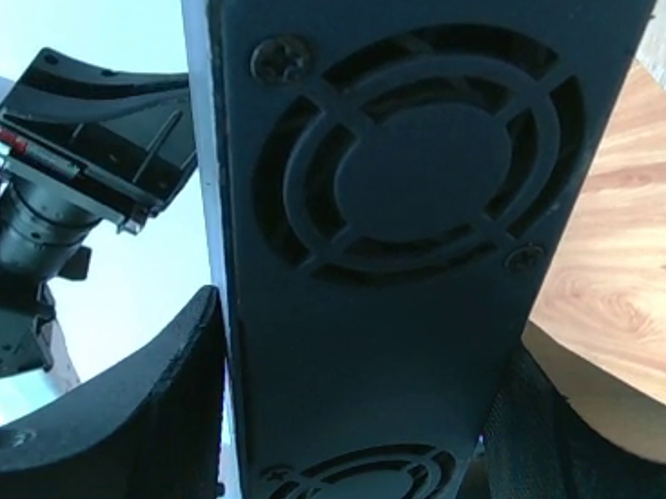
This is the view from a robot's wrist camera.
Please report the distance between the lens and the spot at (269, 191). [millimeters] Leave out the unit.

72

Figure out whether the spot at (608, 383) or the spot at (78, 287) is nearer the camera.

spot at (608, 383)

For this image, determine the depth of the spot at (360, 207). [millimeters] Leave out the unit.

75

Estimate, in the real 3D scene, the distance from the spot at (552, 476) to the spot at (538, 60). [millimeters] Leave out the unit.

44

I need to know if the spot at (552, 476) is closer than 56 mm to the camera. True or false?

False.

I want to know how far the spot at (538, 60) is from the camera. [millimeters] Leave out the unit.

67

